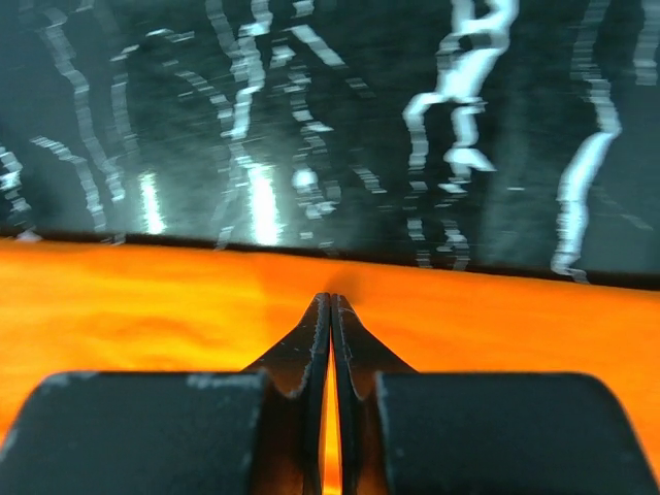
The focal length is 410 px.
the surface at (618, 283) depth value ... 14 cm
sensor-to-surface at (23, 178) distance ... 17 cm
Euclidean the surface at (312, 158)–the surface at (289, 43) ... 4 cm
the surface at (289, 43) camera range ... 13 cm
the surface at (227, 124) observed depth ... 15 cm
camera range to the surface at (207, 234) ... 16 cm
the surface at (312, 158) depth value ... 15 cm
